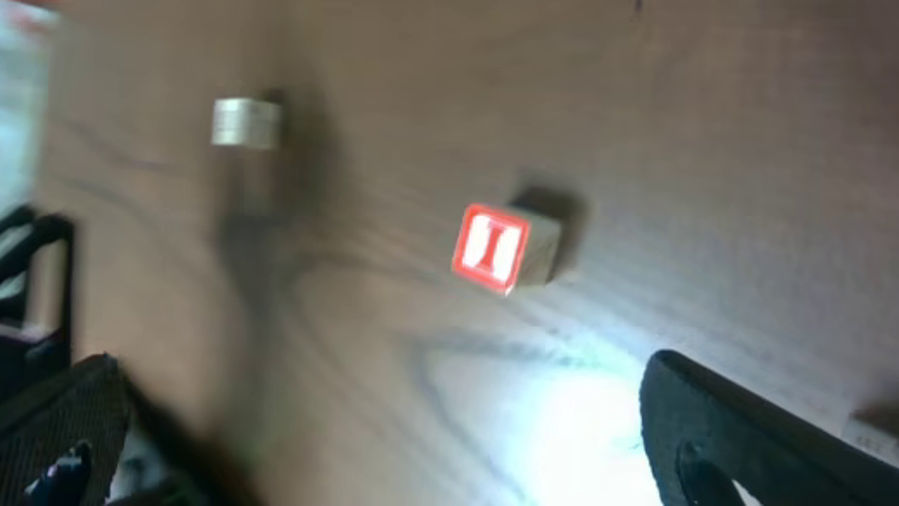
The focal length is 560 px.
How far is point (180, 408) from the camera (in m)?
0.45
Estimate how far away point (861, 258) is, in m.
0.17
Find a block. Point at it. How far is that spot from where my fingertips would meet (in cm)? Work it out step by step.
Where the fingertips would meet: pixel (373, 398), depth ~ 9.5 cm
Block: pixel (508, 244), depth ~ 22.1 cm
Forward = object depth - fingertip depth = 22.1 - 9.5 = 12.6 cm
Right of the fingertips ~ 5.3 cm
Down from the fingertips ~ -1.4 cm
Distance = sqrt(forward**2 + right**2 + down**2) = sqrt(12.6**2 + 5.3**2 + (-1.4)**2) = 13.7 cm
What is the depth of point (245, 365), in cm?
39.0
